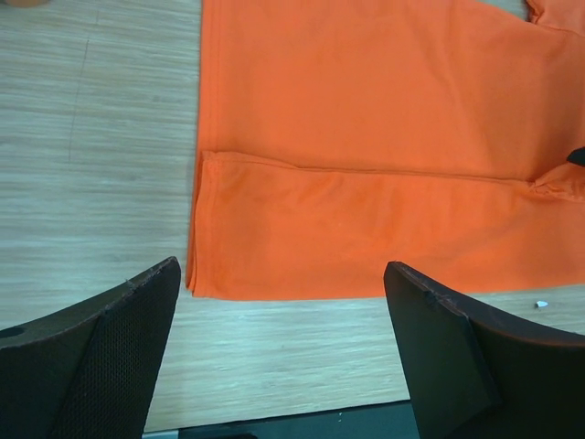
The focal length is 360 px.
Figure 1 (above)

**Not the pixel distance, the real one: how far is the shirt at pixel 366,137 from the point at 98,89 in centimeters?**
24.3 centimeters

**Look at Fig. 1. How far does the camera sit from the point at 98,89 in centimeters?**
29.3 centimeters

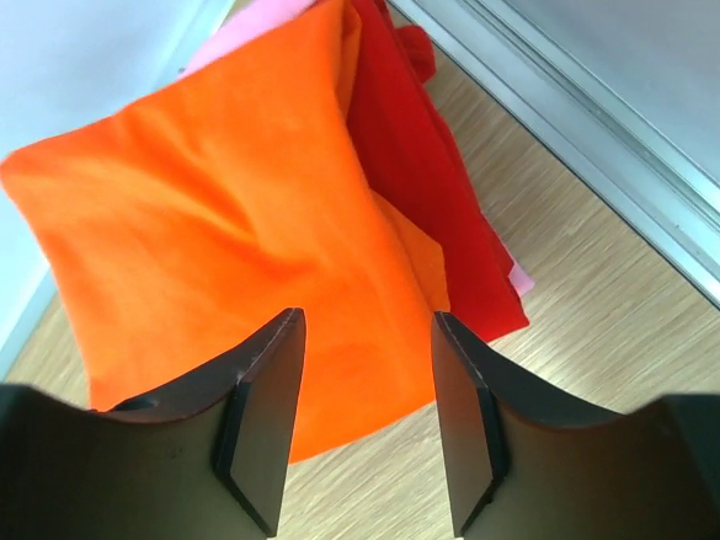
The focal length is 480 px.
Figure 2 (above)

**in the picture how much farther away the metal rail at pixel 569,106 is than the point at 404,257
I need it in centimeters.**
6.3 centimeters

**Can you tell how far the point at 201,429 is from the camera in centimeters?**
6.5 centimeters

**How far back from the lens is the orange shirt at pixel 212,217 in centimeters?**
24.5 centimeters

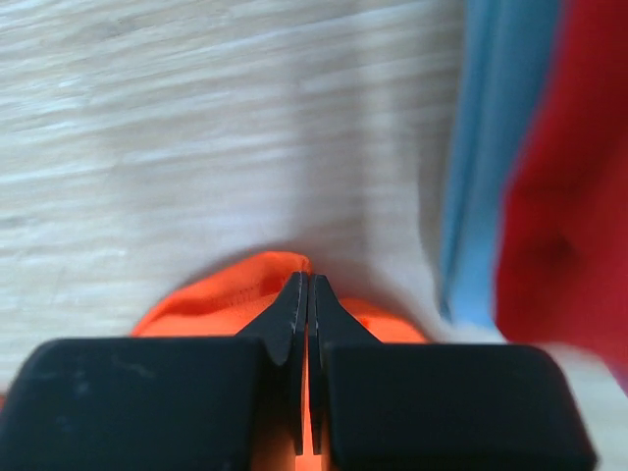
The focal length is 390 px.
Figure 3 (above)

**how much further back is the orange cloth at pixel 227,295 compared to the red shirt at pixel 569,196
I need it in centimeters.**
9.6 centimeters

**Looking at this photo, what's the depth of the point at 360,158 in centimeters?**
15.0 centimeters

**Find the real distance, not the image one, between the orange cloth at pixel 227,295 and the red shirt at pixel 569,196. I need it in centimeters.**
14.1 centimeters

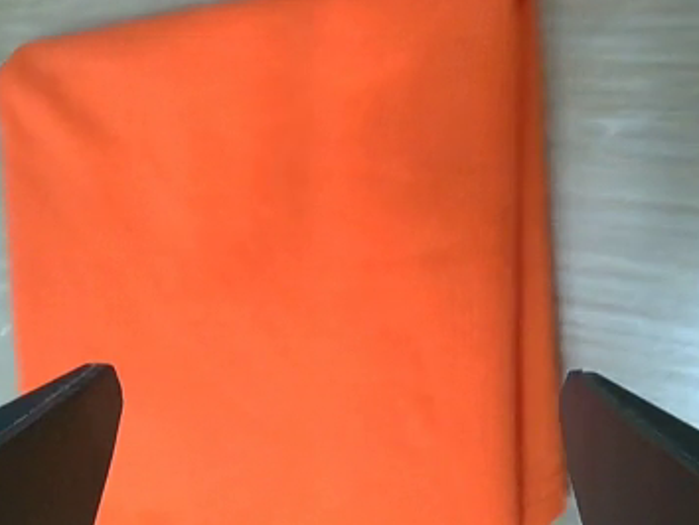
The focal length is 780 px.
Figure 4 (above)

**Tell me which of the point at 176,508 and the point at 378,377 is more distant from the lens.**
The point at 176,508

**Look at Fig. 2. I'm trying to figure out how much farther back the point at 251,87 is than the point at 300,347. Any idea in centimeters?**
8.5 centimeters

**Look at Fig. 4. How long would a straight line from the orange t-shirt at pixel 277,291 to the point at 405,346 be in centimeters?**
5.0 centimeters

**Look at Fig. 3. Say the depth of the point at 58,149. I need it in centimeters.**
17.5 centimeters

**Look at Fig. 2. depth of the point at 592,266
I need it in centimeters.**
26.5 centimeters

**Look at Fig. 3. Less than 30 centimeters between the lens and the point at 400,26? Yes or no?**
Yes

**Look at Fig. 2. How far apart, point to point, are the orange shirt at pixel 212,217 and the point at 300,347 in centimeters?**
12.3 centimeters

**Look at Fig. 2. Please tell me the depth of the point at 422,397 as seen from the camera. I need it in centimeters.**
21.0 centimeters

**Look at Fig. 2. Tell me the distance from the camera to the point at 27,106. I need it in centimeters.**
34.5 centimeters

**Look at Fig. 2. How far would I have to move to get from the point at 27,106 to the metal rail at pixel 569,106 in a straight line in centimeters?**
36.5 centimeters

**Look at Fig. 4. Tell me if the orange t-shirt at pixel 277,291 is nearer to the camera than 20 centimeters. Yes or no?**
No

